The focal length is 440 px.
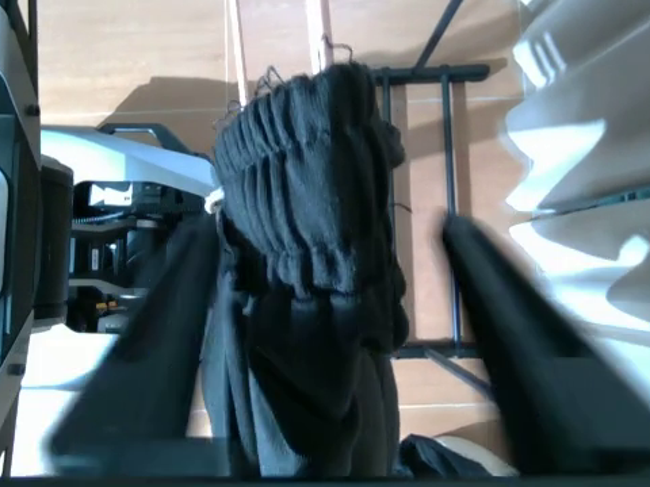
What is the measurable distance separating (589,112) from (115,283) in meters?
1.050

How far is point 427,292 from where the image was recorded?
1.196 metres

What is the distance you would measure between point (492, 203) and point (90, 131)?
40.31 inches

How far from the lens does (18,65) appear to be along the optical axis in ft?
1.166

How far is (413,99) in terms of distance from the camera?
1.220 meters

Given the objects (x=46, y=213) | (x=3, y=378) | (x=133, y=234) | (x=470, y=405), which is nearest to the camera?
(x=3, y=378)

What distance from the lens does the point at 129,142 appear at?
94.9 centimetres

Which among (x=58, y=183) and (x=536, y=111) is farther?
(x=536, y=111)

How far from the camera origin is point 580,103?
0.923m

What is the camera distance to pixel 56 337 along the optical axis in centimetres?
91.3

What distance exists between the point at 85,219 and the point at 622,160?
42.68 inches

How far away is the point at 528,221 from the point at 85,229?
102.1cm

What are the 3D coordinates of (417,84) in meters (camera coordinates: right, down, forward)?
(0.255, -0.440, 1.222)

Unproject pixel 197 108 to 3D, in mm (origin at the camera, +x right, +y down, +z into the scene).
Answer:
(-359, -378, 1205)

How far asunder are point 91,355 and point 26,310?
2.043ft

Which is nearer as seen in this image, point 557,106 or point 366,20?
point 557,106

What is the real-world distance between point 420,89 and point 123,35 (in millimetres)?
853

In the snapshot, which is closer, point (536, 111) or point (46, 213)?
point (46, 213)

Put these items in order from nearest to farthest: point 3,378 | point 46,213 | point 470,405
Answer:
point 3,378
point 46,213
point 470,405

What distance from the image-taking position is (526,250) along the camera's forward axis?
117.8 centimetres

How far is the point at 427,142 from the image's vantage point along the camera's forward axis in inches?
47.79

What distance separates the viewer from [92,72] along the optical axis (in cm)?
119.8

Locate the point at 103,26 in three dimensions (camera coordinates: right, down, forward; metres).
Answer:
(-0.633, -0.623, 1.206)
